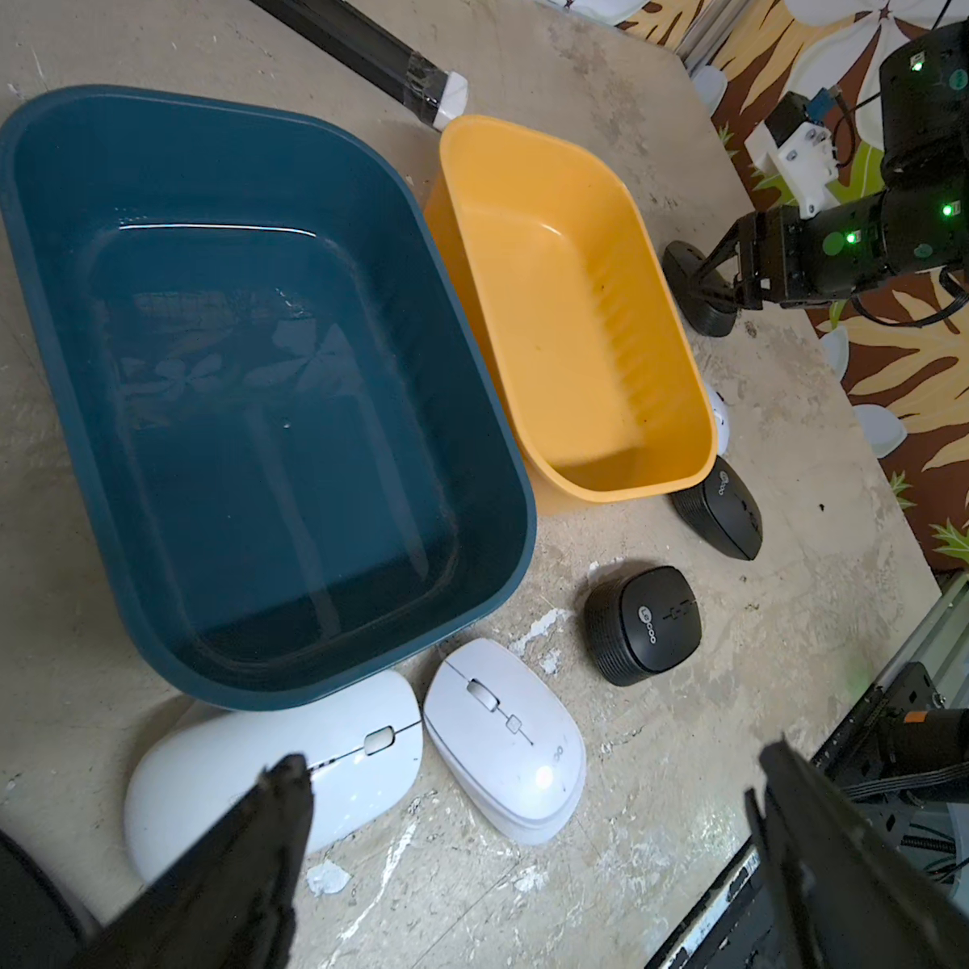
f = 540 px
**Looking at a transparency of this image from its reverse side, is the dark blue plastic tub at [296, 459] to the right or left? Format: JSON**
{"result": "right"}

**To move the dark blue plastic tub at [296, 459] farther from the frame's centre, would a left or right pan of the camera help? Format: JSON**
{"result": "right"}

